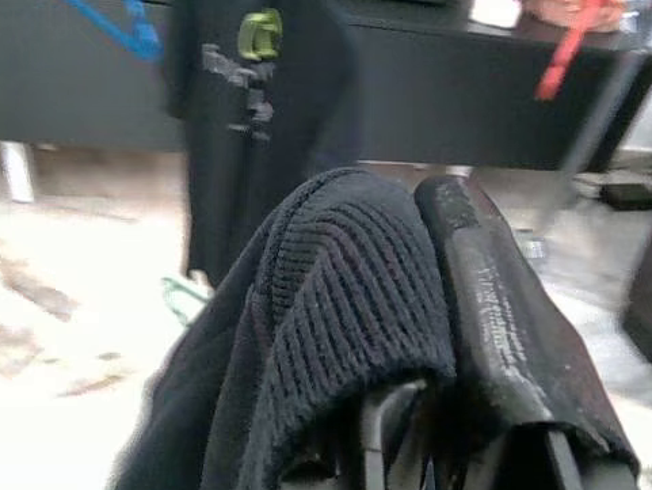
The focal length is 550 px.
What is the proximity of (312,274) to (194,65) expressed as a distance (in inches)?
29.83

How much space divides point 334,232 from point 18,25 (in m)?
1.144

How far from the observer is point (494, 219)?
0.249 ft

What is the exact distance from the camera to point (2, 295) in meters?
1.106

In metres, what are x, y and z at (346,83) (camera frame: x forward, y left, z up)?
(0.583, -0.022, 0.172)

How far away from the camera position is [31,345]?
1029 mm

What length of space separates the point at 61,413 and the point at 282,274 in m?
1.009

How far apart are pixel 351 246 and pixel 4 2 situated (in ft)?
3.744

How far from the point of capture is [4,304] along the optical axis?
1087 millimetres

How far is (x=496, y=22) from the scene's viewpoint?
48.00 inches

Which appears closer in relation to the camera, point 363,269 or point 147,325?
point 363,269

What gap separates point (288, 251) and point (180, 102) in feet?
2.599

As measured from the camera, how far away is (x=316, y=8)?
58.1 centimetres

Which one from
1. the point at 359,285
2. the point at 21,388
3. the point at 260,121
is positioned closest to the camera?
the point at 359,285

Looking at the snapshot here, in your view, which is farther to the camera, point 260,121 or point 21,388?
point 21,388

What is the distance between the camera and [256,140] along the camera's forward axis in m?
0.700

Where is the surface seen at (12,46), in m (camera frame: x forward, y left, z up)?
(1.014, 0.573, 0.363)

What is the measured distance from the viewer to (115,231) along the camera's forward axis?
1299 millimetres

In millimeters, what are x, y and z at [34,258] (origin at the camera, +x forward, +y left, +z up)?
(1191, 623, -28)

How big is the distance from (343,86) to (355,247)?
1.793ft

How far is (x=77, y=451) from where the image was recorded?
2.947ft

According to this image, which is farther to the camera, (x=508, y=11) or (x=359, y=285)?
(x=508, y=11)

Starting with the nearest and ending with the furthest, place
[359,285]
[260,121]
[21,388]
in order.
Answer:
[359,285] → [260,121] → [21,388]
